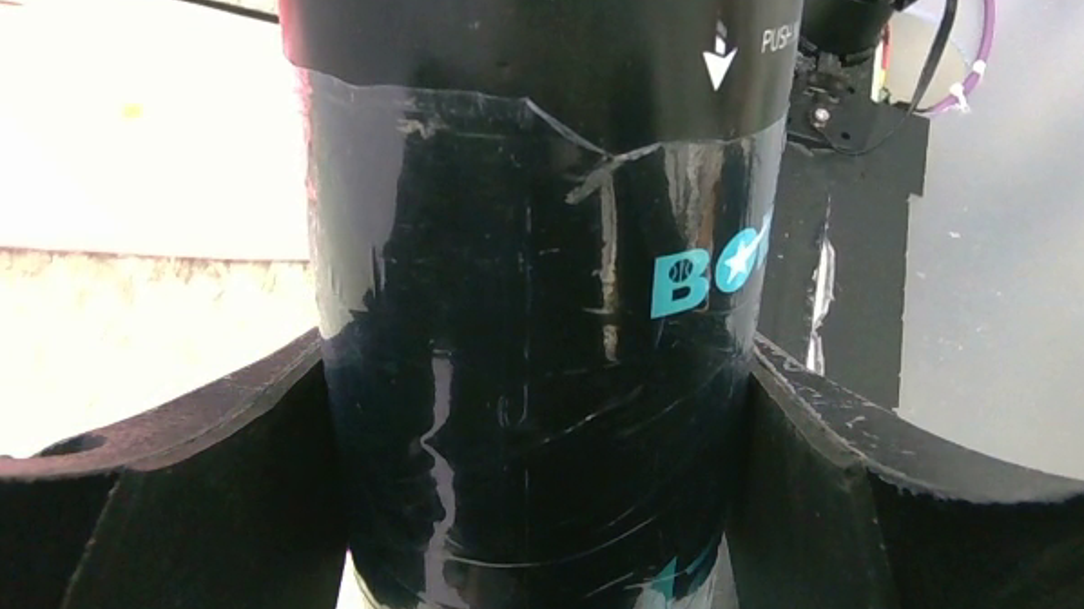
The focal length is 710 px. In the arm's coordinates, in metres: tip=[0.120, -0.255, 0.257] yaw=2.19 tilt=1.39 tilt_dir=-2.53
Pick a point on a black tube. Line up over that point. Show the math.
Black tube: pixel (544, 66)
Where the gripper would land: (547, 322)
Error right in the image ≈ -0.003 m
Error up in the image ≈ -0.010 m (measured in the arm's xy plane; from this camera angle, the point appears above the landing spot)
Image right, in the arm's axes = (cos(yaw), sin(yaw)) = (cos(2.19), sin(2.19)) = (-0.580, 0.814)
Image up, in the arm's axes = (-sin(yaw), cos(yaw)) = (-0.814, -0.580)
Move = error right * image right + error up * image up = -0.003 * (-0.580, 0.814) + (-0.010) * (-0.814, -0.580) = (0.010, 0.003) m
Goal = tip + move = (0.120, -0.255) + (0.010, 0.003) = (0.130, -0.252) m
Length of the move = sqrt(0.010^2 + 0.003^2) = 0.010 m
Lined up to begin with (within 0.02 m)? 0.010 < 0.02, so yes
